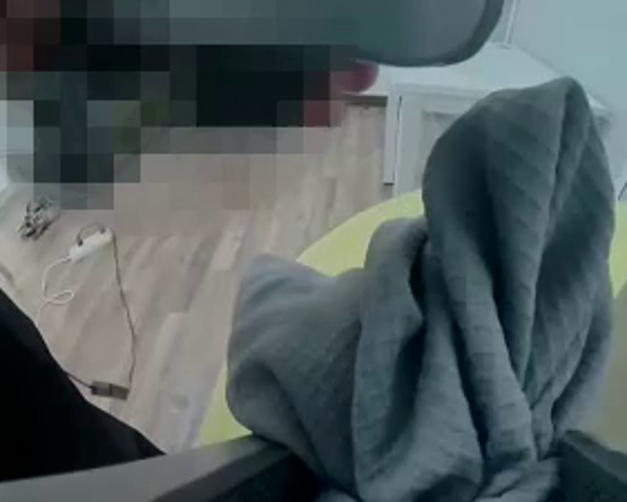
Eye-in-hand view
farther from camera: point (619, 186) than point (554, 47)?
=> Nope
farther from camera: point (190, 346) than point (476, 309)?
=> Yep
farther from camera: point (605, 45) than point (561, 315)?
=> Yep
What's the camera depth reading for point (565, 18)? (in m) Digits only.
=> 0.848
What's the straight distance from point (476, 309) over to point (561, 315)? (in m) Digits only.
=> 0.022
